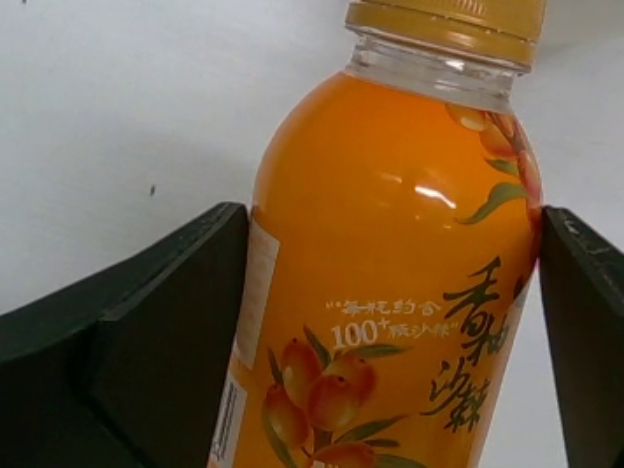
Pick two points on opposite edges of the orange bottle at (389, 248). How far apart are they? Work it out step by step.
Real size ≈ 5.5 cm
Edge pixels: (251, 226), (531, 272)
Size in the image = √((531 − 251)² + (272 − 226)²) = 284 px
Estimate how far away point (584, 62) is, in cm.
39.5
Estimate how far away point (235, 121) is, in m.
0.343
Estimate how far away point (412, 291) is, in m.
0.121
